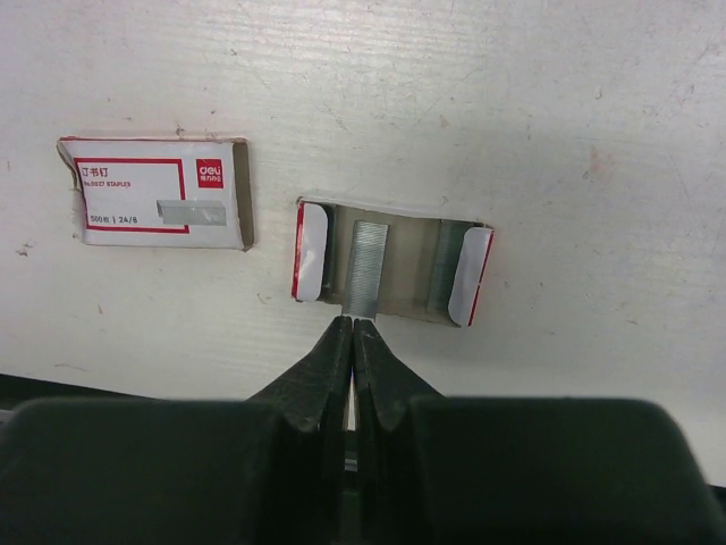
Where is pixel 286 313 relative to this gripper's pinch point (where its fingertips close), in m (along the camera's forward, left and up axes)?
(0.033, 0.027, 0.001)

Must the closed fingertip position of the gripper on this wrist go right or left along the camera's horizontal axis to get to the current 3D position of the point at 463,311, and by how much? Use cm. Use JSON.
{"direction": "right", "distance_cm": 4.1}

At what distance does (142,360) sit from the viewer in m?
0.198

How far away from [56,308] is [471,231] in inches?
7.05

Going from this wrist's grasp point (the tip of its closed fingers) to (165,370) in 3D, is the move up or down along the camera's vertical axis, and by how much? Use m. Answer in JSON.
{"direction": "down", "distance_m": 0.026}

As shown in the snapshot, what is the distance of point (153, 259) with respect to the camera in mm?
181

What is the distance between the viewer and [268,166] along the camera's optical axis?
0.537 feet

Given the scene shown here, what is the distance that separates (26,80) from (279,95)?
9.6cm

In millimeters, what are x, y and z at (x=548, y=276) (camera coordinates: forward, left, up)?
(166, -70, -2)

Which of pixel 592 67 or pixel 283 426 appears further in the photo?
pixel 592 67

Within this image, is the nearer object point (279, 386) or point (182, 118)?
point (279, 386)

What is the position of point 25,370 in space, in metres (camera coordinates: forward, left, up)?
(0.207, 0.157, -0.047)

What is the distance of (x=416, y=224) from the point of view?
0.530ft

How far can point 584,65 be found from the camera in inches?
5.60

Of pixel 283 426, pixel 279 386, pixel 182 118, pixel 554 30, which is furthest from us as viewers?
pixel 182 118

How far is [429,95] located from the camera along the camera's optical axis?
15.0cm

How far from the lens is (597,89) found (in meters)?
0.144

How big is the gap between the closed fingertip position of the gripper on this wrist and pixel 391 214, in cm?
4.3

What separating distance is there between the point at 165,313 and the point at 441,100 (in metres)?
0.139

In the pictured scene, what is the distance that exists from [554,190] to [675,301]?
64 millimetres

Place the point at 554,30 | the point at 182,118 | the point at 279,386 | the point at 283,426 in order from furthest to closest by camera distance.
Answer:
1. the point at 182,118
2. the point at 554,30
3. the point at 279,386
4. the point at 283,426

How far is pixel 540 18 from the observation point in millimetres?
139

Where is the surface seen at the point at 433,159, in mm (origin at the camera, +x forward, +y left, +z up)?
(157, -26, 39)

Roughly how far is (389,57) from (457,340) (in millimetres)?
107

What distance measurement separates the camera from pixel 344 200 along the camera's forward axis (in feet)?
0.540

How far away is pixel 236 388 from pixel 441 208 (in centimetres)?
11.8

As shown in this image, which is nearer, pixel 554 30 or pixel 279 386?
pixel 279 386
